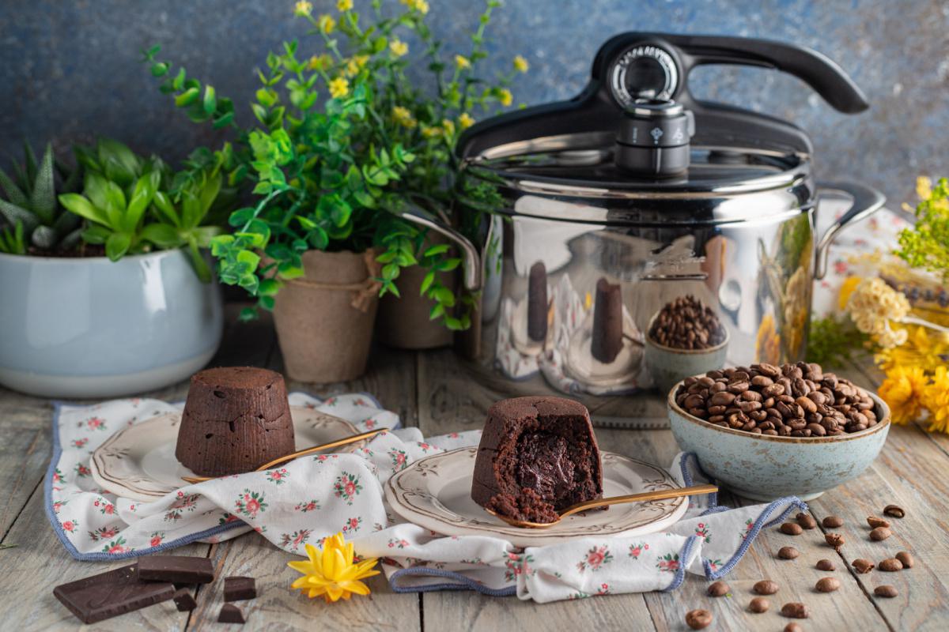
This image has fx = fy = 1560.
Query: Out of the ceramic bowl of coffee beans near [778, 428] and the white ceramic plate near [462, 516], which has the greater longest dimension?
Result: The white ceramic plate
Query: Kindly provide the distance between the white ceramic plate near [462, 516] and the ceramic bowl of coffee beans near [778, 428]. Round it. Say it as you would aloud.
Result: Nineteen centimetres
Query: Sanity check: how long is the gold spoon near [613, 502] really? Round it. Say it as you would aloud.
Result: Thirteen centimetres
